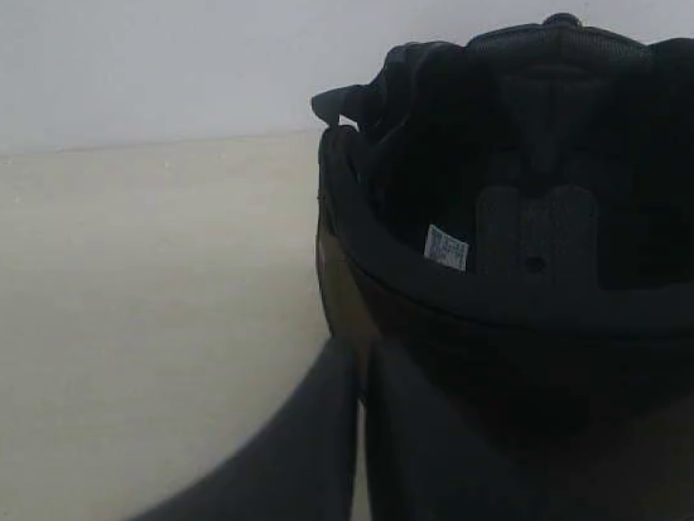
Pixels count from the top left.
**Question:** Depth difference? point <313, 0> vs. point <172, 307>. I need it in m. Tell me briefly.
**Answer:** Estimated 0.161 m.

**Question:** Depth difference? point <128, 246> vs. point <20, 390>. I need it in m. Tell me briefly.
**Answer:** Estimated 0.116 m.

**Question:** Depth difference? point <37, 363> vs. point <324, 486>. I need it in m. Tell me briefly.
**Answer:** Estimated 0.307 m.

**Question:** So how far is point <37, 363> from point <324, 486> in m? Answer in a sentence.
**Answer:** They're about 0.357 m apart.

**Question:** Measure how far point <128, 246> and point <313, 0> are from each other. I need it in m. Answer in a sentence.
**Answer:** They're about 0.279 m apart.

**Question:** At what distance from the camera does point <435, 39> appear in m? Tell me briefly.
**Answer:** Around 0.592 m.

